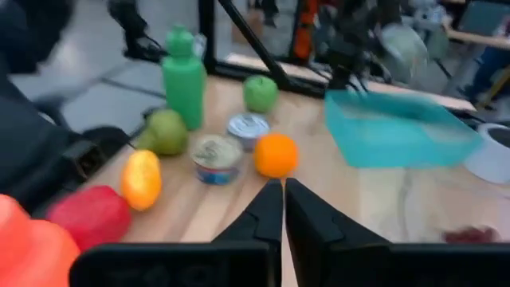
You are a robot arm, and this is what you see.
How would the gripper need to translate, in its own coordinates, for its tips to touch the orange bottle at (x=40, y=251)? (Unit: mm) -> 160 to the left, 76 down, 43 forward
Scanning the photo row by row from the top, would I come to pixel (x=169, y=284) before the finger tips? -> No
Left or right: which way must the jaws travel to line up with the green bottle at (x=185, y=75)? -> left
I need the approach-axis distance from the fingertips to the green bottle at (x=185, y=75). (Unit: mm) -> 371
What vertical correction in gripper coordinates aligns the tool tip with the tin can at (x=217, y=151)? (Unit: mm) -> 104 down
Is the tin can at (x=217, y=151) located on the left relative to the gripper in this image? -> Yes
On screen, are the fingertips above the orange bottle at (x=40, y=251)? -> Yes
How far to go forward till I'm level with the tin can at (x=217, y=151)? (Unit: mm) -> 294
